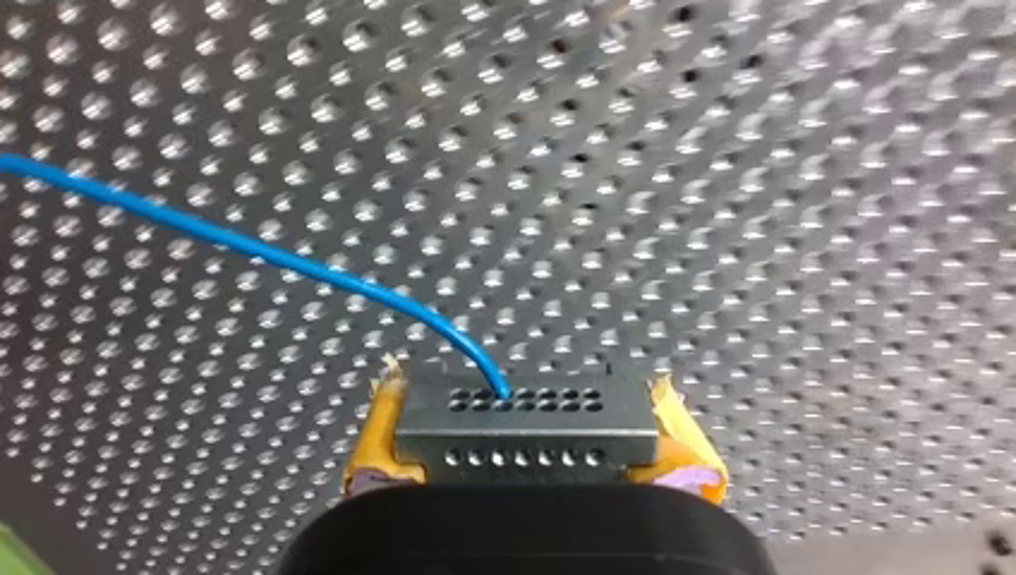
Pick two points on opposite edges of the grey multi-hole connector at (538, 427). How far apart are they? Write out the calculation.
Actual size ≈ 4.0 cm
Edge pixels: (398, 427), (655, 427)
Size in pixels = 655 - 398 = 257 px
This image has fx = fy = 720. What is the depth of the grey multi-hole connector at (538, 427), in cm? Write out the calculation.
Distance = focal length × actual size / size in pixels = 720 × 4.0 / 257 = 11.2 cm
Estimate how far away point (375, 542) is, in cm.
7.8
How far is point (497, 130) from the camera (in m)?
0.252
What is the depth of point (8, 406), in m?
0.351
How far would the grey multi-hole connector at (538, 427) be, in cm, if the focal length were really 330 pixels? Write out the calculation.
Distance = focal length × actual size / size in pixels = 330 × 4.0 / 257 = 5.1 cm
